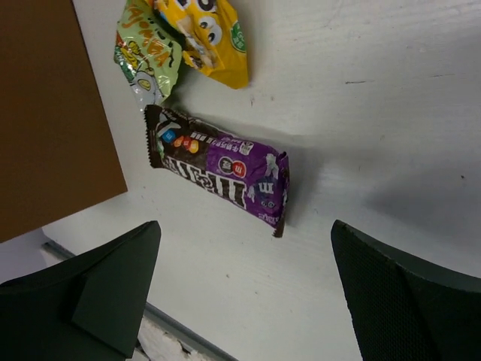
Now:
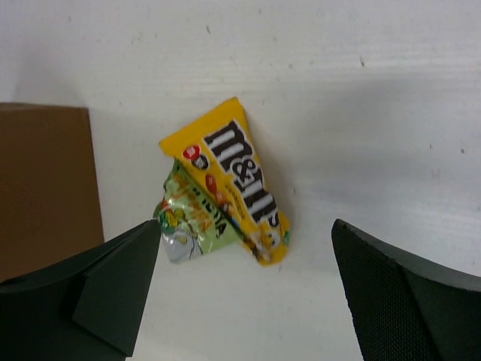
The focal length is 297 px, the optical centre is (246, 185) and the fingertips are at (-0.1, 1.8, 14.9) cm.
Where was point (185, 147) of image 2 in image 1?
out of view
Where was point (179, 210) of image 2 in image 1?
[132, 44]
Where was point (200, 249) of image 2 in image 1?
[160, 91]
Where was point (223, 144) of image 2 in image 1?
out of view
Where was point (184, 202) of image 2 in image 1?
[135, 30]
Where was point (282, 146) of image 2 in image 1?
out of view
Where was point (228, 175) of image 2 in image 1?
out of view
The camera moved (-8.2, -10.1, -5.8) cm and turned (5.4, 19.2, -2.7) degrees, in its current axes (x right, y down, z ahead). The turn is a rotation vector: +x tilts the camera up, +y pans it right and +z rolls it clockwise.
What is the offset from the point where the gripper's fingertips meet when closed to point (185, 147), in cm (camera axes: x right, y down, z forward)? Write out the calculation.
Match in image 1: out of view, so can't triangulate
Depth ≈ 20.0 cm
Right of the camera = (x - centre x) * depth / focal length = (185 - 246) * 20.0 / 297 = -4.1 cm
Down from the camera = (y - centre y) * depth / focal length = (147 - 185) * 20.0 / 297 = -2.6 cm
From the fingertips = (right, down, depth) - fingertips = (-4.1, -2.6, 20.0) - (-0.1, 1.8, 14.9) = (-4.0, -4.4, 5.1) cm
Between the fingers? no
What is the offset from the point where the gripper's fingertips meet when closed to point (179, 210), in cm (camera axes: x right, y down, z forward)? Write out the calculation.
Match in image 1: (132, 44)
Lens distortion: small
Without the rotation = (132, 44) rotated by (-5.4, -19.2, 2.7) degrees = (12, 43)
Disparity in x = 12 - 179 = -167 px
Pixels from centre = 12 - 246 = -234 px
Depth = (focal length * move right - pixels from centre * move ahead) / disparity = (297 * (-8.2) - (-234) * (-5.8)) / (-167) = (-2435.4 - 1357.2) / (-167) = -3792.6 / (-167) = 22.7 cm
Right of the camera = (x - centre x) * depth / focal length = (179 - 246) * 22.7 / 297 = -5.1 cm
Down from the camera = (y - centre y) * depth / focal length = (210 - 185) * 22.7 / 297 = 1.9 cm
From the fingertips = (right, down, depth) - fingertips = (-5.1, 1.9, 22.7) - (-0.1, 1.8, 14.9) = (-5.0, 0.1, 7.8) cm
Between the fingers? no
